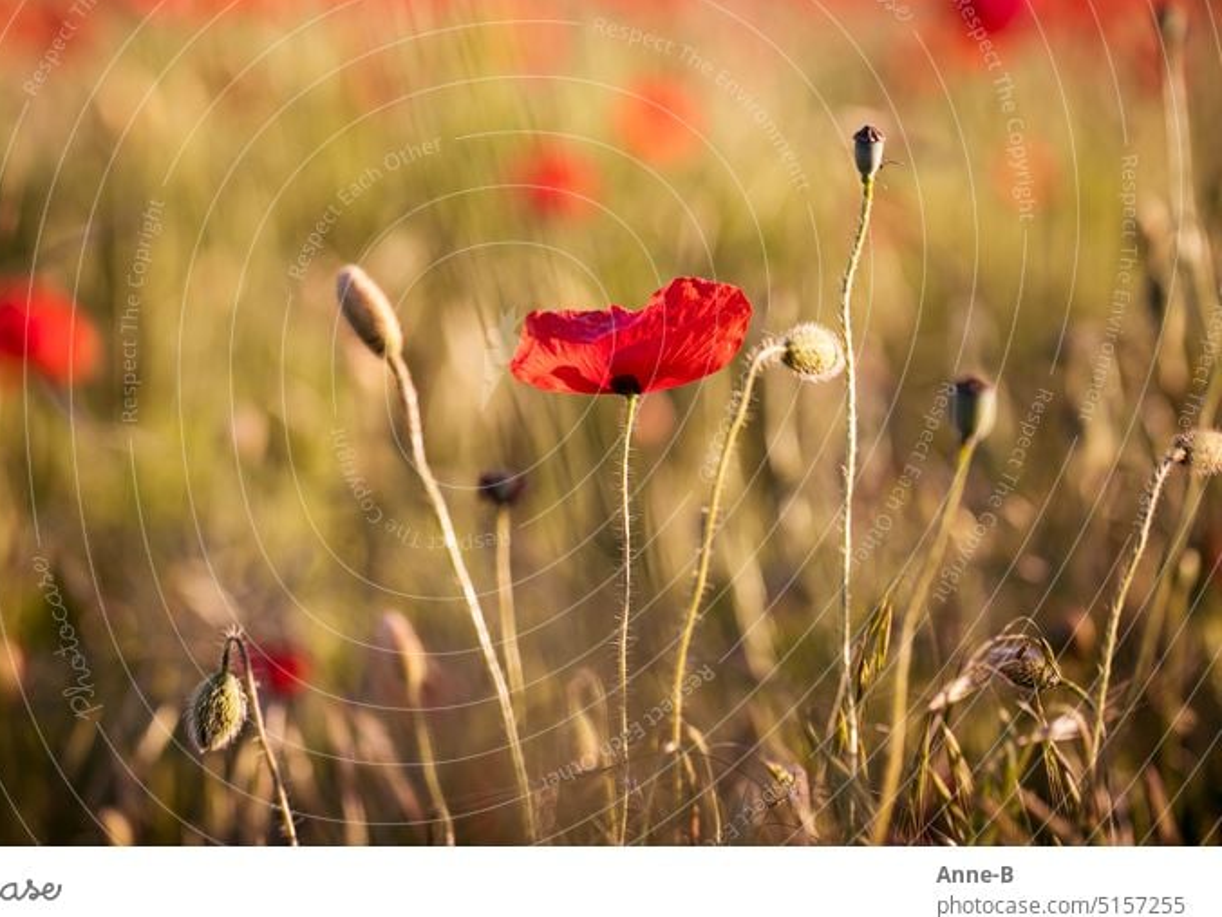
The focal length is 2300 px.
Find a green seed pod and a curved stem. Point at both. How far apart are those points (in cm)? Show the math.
Green seed pod: at (369, 311), depth ≈ 53.1 cm
Curved stem: at (846, 501), depth ≈ 54.1 cm
Gap across the image ≈ 12.0 cm
Depth gap = 54.1 − 53.1 = 1.0 cm
Straight-line distance = √(gap across the image² + depth gap²) = √(12.0² + 1.0²) = 12.0 cm
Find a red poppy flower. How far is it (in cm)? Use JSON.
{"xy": [635, 342], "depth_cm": 51.9}
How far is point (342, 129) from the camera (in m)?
0.73
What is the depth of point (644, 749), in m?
0.58
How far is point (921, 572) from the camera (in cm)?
63.5
